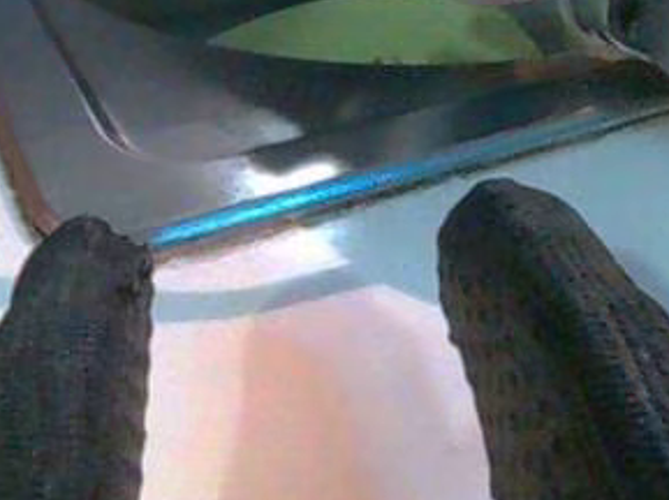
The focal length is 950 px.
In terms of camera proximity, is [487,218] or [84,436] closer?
[84,436]

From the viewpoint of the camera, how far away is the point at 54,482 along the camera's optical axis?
0.063 m

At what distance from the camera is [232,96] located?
20.6cm

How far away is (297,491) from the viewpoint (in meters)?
0.130

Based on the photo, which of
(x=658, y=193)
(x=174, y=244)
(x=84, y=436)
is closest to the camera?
(x=84, y=436)

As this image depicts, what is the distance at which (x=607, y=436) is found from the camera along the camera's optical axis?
0.069 m

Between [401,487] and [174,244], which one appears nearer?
[401,487]

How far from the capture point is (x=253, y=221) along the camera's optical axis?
16.9 cm

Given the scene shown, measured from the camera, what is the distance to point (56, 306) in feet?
0.261

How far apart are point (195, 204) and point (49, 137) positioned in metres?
0.040

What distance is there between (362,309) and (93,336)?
0.085 meters

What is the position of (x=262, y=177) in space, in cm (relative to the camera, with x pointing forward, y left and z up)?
(17.7, 1.4, 1.4)

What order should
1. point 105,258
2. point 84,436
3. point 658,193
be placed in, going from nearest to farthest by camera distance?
point 84,436
point 105,258
point 658,193

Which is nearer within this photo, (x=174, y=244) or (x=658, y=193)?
(x=174, y=244)

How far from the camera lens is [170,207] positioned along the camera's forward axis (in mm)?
169

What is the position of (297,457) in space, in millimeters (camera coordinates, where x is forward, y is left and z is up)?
(135, 6, -30)

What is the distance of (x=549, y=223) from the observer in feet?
0.297

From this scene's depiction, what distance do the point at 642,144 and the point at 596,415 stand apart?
0.139 meters

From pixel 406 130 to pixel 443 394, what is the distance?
6.3 cm

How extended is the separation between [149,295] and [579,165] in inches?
4.59

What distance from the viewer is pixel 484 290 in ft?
0.309

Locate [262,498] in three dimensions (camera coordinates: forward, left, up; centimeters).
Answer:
(12.9, 1.0, -3.4)
